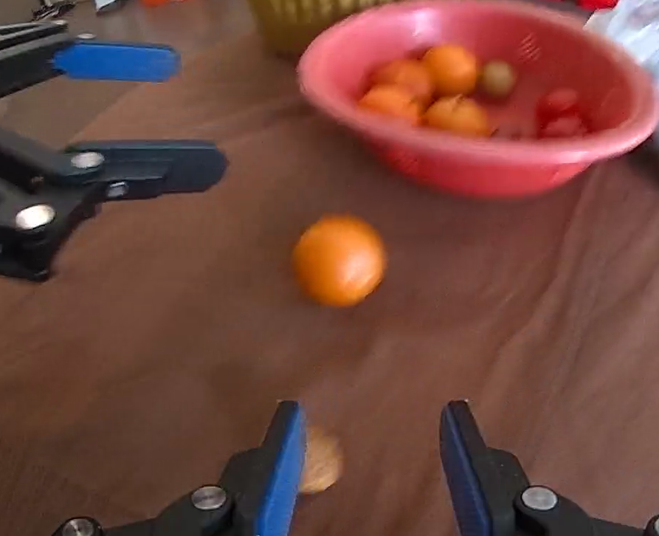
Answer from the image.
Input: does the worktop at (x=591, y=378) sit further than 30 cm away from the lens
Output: no
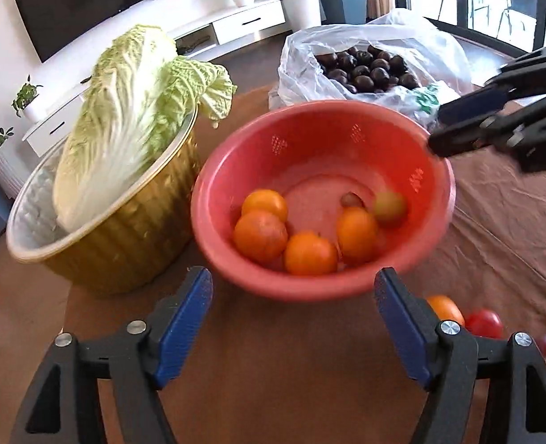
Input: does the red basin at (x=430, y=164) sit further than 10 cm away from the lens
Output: yes
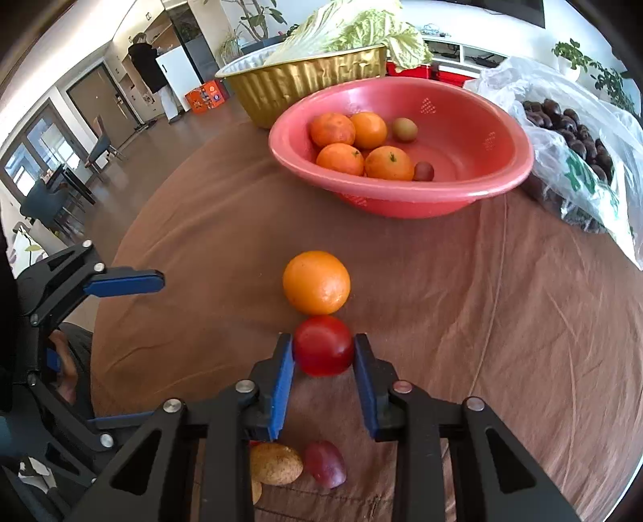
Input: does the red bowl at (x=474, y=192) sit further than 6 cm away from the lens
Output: yes
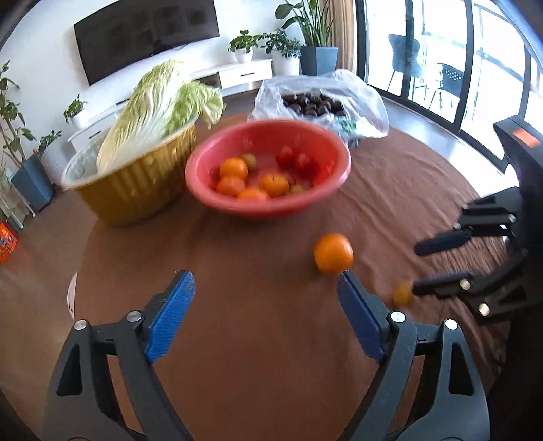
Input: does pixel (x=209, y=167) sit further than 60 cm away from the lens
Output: no
